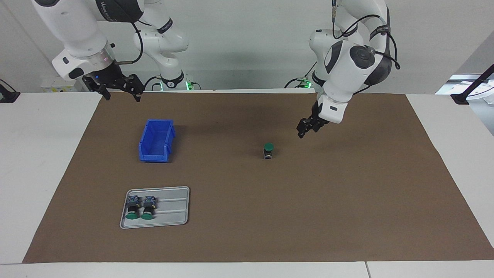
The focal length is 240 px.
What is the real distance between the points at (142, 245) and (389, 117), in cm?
121.2
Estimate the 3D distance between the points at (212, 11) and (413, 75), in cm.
172.3
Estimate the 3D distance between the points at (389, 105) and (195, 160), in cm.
99.9
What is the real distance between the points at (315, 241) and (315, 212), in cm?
10.4
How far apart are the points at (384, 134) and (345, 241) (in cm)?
55.8
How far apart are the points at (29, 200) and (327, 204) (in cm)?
111.7
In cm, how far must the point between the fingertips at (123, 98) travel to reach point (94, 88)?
8.0
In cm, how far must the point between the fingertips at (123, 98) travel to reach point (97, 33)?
24.7
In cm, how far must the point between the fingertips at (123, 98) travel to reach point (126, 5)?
29.9
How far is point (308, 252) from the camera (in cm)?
80.1
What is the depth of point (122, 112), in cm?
115.1
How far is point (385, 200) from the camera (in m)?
0.916
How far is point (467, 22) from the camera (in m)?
1.637
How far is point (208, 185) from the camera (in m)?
0.939
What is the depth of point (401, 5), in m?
1.520
